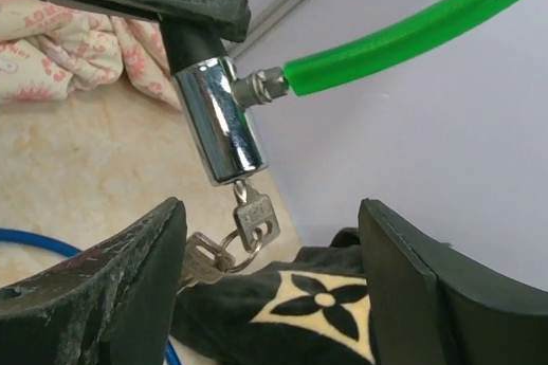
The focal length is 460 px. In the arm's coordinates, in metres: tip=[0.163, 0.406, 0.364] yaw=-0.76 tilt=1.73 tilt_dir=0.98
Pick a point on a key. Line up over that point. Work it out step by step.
Key: pixel (255, 211)
Spot straight below the gripper: (271, 211)
Gap right in the picture ≈ -0.006 m
Gap up in the picture ≈ -0.005 m
Picture right, in the arm's axes = (cos(yaw), sin(yaw)) = (cos(-0.76), sin(-0.76)) = (0.725, -0.689)
Picture up, in the arm's axes = (-sin(yaw), cos(yaw)) = (0.689, 0.725)
Move = gap right · picture right + gap up · picture up = -0.006 · (0.725, -0.689) + (-0.005) · (0.689, 0.725) = (-0.008, 0.001) m
New position = tip + move = (0.163, 0.406) + (-0.008, 0.001) = (0.155, 0.407) m
Length of the move = √((-0.008)² + 0.001²) = 0.008 m
Already lined up (within 0.02 m)? 0.008 < 0.02, so yes
